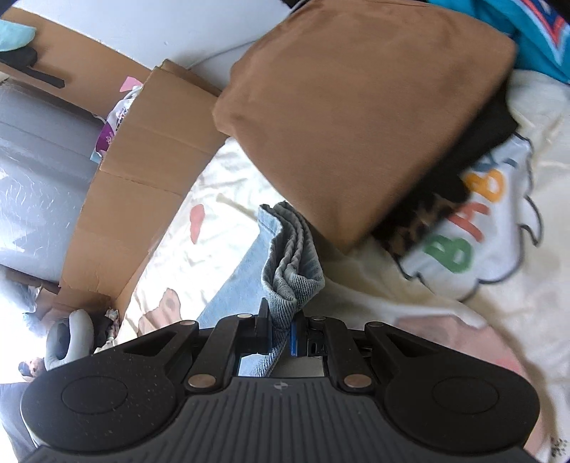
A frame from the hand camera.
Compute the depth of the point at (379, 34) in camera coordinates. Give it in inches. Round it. Its depth is about 8 in.
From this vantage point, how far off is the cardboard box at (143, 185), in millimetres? The camera is 478 mm from the cardboard box at (143, 185).
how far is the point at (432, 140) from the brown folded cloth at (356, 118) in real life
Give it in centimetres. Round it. Approximately 6 cm.
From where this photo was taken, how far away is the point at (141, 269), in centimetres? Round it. Roughly 65 cm from the viewpoint.
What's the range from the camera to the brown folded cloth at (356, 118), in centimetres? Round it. I'd estimate 19 cm.
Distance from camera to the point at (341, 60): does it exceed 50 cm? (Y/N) N
